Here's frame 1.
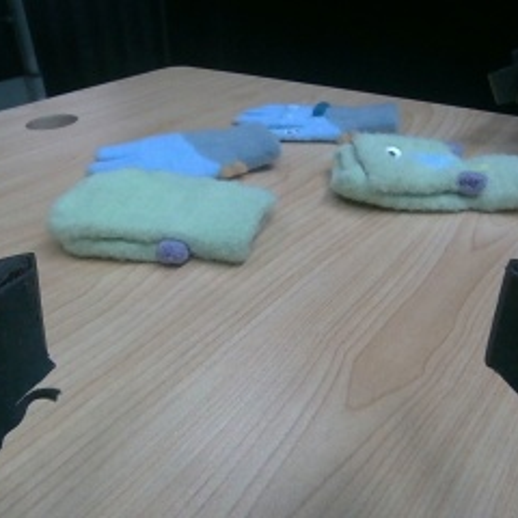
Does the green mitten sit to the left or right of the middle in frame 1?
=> left
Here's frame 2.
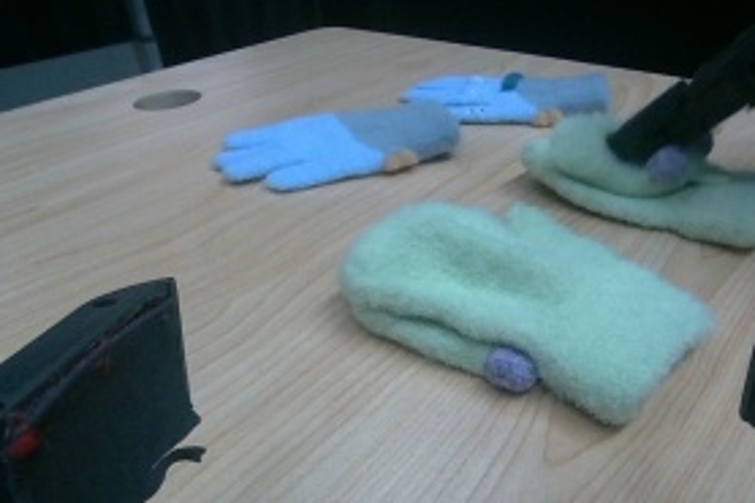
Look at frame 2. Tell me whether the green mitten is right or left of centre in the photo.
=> right
